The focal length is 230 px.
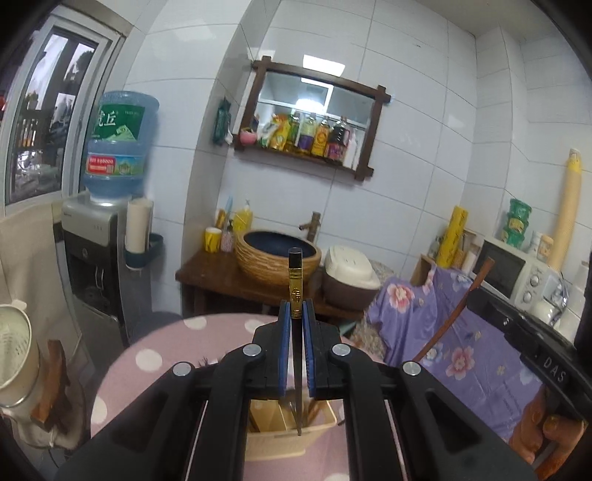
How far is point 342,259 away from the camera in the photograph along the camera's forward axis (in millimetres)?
854

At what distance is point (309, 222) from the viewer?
1238mm

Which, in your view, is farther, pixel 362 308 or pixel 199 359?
pixel 362 308

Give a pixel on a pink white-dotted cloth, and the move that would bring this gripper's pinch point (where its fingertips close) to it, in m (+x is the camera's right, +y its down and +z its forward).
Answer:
(155,355), offset (-0.340, 0.223, 0.294)

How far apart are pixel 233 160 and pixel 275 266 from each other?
0.66 m

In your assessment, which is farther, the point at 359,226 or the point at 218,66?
the point at 359,226

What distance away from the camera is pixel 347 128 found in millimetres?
995

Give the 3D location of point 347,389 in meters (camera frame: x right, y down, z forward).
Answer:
(0.016, 0.044, 0.060)

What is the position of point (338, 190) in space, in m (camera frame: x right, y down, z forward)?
(0.225, -0.311, 1.187)

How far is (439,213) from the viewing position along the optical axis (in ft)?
4.02

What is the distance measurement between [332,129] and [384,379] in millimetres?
1141

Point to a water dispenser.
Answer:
[114,155]

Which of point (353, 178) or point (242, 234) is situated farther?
point (353, 178)

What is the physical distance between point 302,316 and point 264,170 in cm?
114.5

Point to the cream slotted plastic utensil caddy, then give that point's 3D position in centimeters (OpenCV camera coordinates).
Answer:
[281,433], at (-2.1, 24.3, 22.4)

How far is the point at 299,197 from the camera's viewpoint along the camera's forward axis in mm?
1195

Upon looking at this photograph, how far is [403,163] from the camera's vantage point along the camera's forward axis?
3.724ft

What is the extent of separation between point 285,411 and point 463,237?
128.5 centimetres

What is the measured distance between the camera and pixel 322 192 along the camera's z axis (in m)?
1.19

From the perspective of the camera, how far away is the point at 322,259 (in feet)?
4.17
